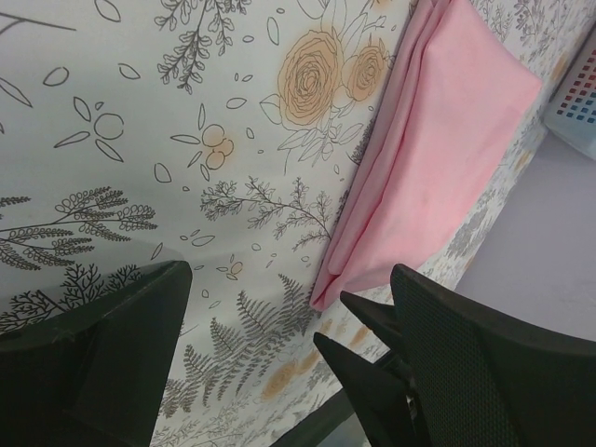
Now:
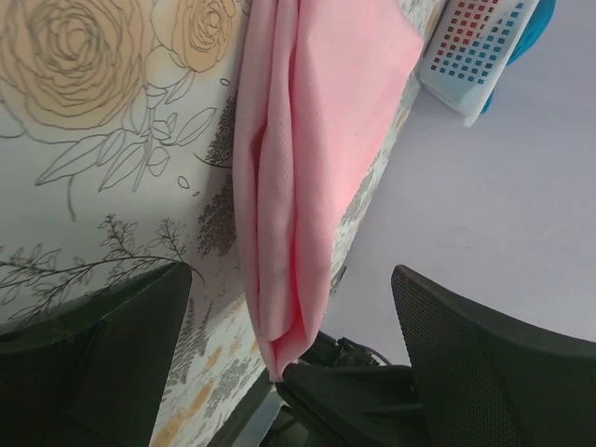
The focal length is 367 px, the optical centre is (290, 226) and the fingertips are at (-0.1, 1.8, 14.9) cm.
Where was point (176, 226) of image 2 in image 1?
[326, 198]
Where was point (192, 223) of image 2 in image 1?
[335, 200]
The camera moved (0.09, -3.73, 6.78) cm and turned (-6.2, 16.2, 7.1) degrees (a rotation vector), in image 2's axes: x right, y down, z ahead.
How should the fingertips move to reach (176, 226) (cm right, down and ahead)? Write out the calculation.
Match in image 1: (326, 198)
Lens distortion: small
Without the rotation = (326, 198) rotated by (6.2, -16.2, -7.1) degrees = (215, 159)
Parallax in y = 159 − 226 = -67 px
Pixels from centre = 159 − 226 = -67 px
Depth = (focal length × move down − pixels from centre × move ahead) / parallax = (367 × (-3.73) − (-67) × 6.78) / (-67) = (-1368.91 − (-454.26)) / (-67) = -914.65 / (-67) = 13.7 cm
Right of the camera = (x − centre x) × depth / focal length = (176 − 290) × 13.7 / 367 = -4.3 cm
Down from the camera = (y − centre y) × depth / focal length = (226 − 226) × 13.7 / 367 = 0.0 cm
Offset = (right, down, depth) − fingertips = (-4.3, 0.0, 13.7) − (-0.1, 1.8, 14.9) = (-4.2, -1.8, -1.2) cm
Is that point where the fingertips would close? no
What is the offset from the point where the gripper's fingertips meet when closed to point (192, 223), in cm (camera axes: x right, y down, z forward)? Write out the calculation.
Match in image 1: (335, 200)
Lens distortion: small
Without the rotation = (335, 200) rotated by (6.2, -16.2, -7.1) degrees = (224, 160)
Parallax in y = 160 − 223 = -63 px
Pixels from centre = 160 − 226 = -66 px
Depth = (focal length × move down − pixels from centre × move ahead) / parallax = (367 × (-3.73) − (-66) × 6.78) / (-63) = (-1368.91 − (-447.48)) / (-63) = -921.43 / (-63) = 14.6 cm
Right of the camera = (x − centre x) × depth / focal length = (192 − 290) × 14.6 / 367 = -3.9 cm
Down from the camera = (y − centre y) × depth / focal length = (223 − 226) × 14.6 / 367 = -0.1 cm
Offset = (right, down, depth) − fingertips = (-3.9, -0.1, 14.6) − (-0.1, 1.8, 14.9) = (-3.8, -1.9, -0.3) cm
Is that point where the fingertips would close? maybe
